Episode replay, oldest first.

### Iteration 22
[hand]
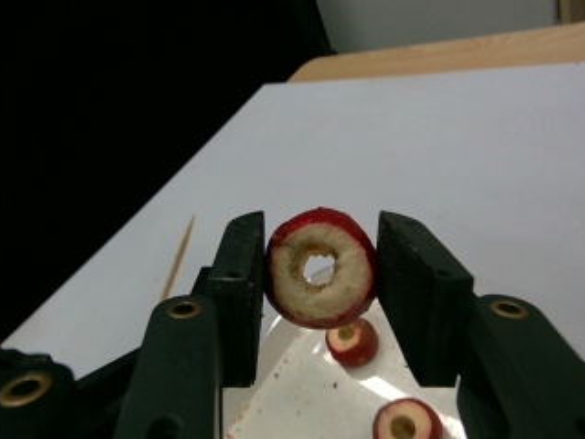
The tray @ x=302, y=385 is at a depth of twenty-four centimetres.
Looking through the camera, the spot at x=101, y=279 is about forty-five centimetres away.
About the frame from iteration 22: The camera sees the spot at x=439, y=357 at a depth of seven centimetres.
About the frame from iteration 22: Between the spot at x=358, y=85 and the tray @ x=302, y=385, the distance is thirty-five centimetres.

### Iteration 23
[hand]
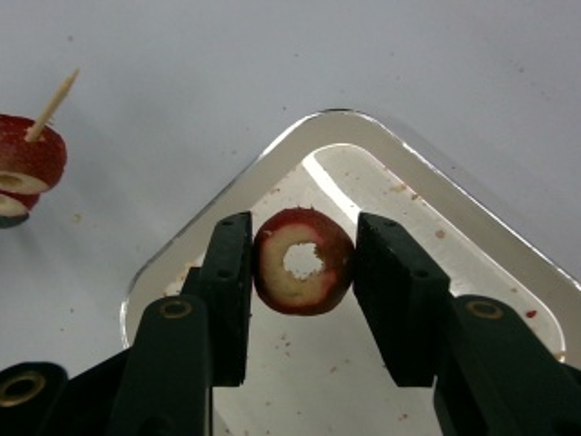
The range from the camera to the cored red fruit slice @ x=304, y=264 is eighteen centimetres.
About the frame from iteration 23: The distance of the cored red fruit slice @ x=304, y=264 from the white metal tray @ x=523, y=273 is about nine centimetres.
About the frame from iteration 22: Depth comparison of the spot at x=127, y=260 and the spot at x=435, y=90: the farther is the spot at x=127, y=260.
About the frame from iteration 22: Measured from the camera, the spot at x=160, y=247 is forty-four centimetres away.
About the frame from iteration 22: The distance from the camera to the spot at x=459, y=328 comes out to seven centimetres.
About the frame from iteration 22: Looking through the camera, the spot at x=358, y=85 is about forty-seven centimetres away.
